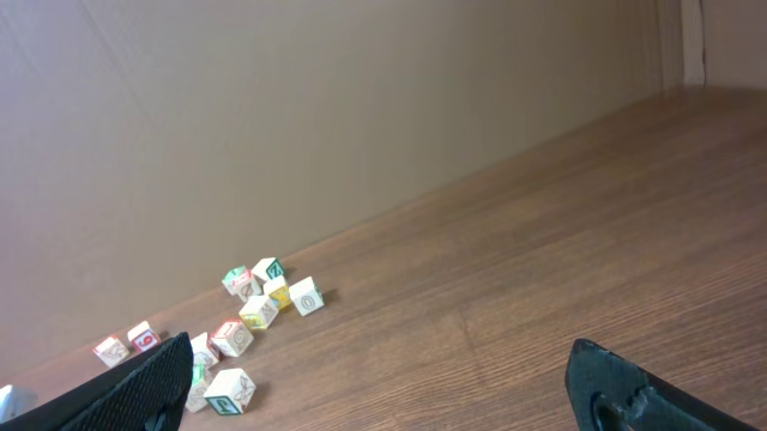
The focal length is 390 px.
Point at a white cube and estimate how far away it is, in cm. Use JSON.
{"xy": [230, 390], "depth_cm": 35.7}
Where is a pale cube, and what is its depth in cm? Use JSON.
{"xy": [233, 337], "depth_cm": 44.8}
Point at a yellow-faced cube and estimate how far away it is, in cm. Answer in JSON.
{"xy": [276, 287], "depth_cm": 49.6}
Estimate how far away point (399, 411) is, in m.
0.299
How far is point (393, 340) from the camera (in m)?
0.370
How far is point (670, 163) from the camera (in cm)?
43.4
